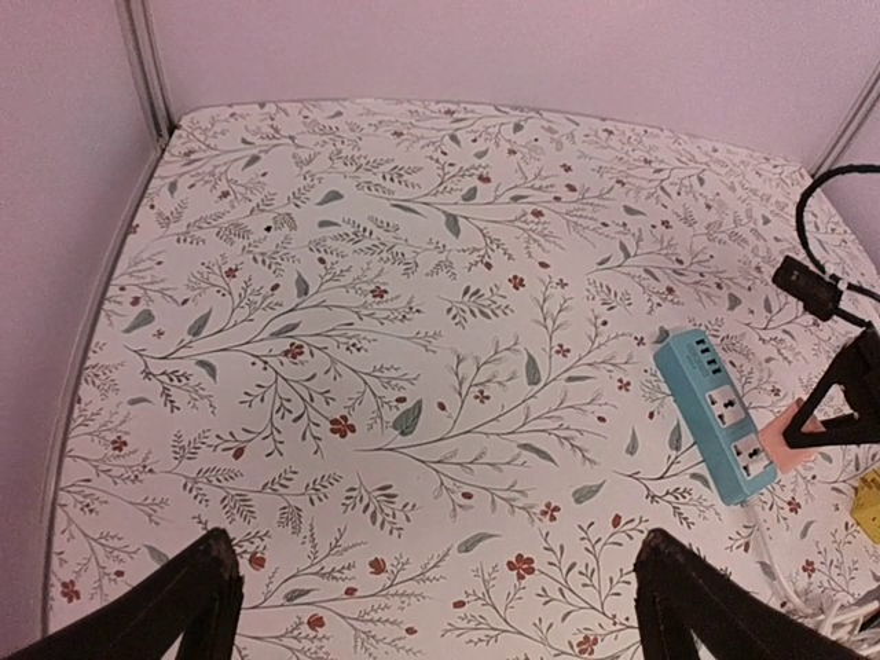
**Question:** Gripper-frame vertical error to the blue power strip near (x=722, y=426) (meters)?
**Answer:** down by 0.132 meters

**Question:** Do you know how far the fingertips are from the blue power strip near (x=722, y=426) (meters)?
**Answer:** ~0.340 meters

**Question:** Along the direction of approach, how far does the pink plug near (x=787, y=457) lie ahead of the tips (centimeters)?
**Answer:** ~14.3 centimeters

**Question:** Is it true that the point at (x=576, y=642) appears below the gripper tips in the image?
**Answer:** yes

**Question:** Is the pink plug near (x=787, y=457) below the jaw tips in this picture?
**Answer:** no

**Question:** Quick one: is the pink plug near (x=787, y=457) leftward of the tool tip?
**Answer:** no

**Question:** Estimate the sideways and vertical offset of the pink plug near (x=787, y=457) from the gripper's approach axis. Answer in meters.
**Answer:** right by 0.259 meters, then down by 0.117 meters

